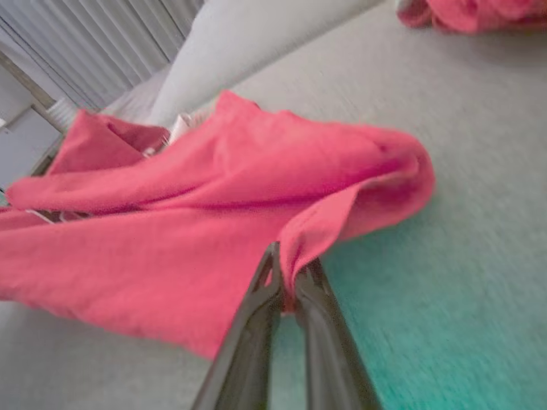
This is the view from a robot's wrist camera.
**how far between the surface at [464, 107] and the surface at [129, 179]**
21.5 centimetres.

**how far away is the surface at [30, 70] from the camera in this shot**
306.8 centimetres.

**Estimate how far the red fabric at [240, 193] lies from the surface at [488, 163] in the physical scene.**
11.9 centimetres.

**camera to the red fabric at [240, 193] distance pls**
15.0 centimetres.

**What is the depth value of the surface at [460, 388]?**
8.5 centimetres.

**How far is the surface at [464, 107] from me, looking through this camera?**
15.1 centimetres.

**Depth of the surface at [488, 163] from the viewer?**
12.5 centimetres.

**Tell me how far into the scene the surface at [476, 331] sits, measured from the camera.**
9.2 centimetres.

